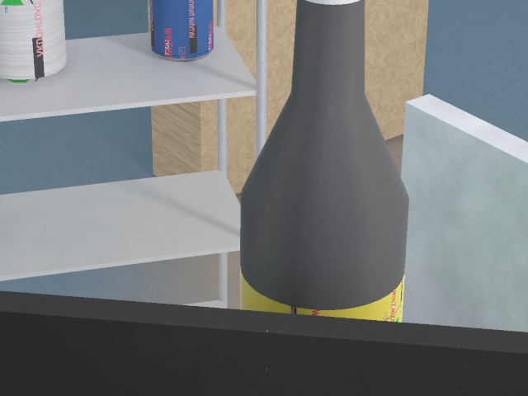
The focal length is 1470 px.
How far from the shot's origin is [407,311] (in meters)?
0.977

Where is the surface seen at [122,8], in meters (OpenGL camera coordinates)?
(-0.348, 0.466, -3.625)

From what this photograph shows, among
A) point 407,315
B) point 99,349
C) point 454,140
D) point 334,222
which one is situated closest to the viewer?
point 99,349

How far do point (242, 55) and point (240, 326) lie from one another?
217.1cm

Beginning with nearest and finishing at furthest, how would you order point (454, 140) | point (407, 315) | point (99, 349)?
point (99, 349) < point (454, 140) < point (407, 315)

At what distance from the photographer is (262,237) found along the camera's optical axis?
0.643 m

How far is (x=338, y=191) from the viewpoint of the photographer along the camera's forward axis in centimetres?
62.8

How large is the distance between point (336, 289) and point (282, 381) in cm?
13.1

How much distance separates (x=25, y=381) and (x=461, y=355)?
0.157 m

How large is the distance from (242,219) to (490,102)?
100.91 inches

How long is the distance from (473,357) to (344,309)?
0.152m

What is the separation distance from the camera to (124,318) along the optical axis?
1.687 feet

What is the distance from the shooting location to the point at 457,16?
11.809 feet

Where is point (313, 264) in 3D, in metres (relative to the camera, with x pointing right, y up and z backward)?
(0.021, -0.029, -0.636)

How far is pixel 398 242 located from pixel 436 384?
150mm

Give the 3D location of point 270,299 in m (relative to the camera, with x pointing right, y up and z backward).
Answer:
(0.003, -0.045, -0.655)

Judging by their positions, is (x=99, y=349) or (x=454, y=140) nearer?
(x=99, y=349)

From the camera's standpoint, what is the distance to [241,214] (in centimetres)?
66.0

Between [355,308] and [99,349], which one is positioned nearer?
[99,349]

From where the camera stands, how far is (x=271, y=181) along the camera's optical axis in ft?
2.094

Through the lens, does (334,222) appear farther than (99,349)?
Yes

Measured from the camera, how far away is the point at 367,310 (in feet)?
2.142

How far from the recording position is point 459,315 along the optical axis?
0.934m
